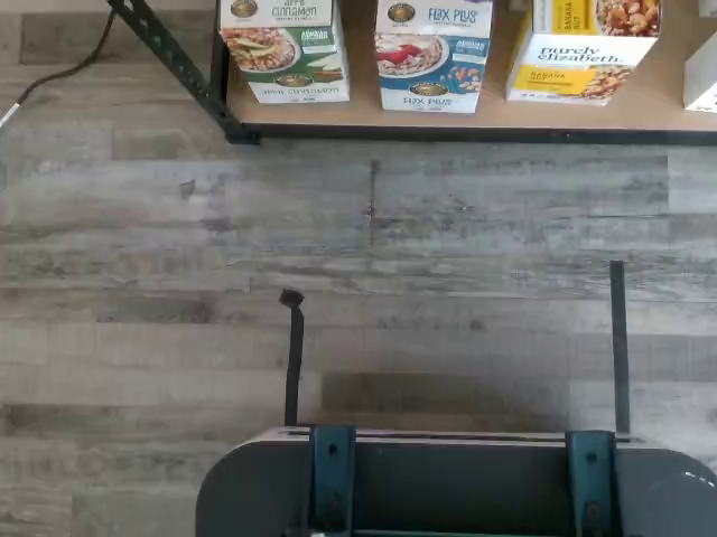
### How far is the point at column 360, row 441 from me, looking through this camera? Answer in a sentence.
The depth of the point at column 360, row 441 is 64.9 cm.

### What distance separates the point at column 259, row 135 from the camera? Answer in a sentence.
Along the camera's viewing axis, the point at column 259, row 135 is 100.1 cm out.

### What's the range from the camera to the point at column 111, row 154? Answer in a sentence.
The camera is separated from the point at column 111, row 154 by 103.8 cm.

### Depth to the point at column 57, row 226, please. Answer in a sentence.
Measured from the camera, the point at column 57, row 226 is 103.5 cm away.

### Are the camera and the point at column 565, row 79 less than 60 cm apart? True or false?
false

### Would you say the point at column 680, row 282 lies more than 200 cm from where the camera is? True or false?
false

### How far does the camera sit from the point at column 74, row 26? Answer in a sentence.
The point at column 74, row 26 is at a depth of 106.4 cm.

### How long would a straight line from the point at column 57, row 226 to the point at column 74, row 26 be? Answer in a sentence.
Taking depth into account, the point at column 57, row 226 and the point at column 74, row 26 are 31.7 cm apart.

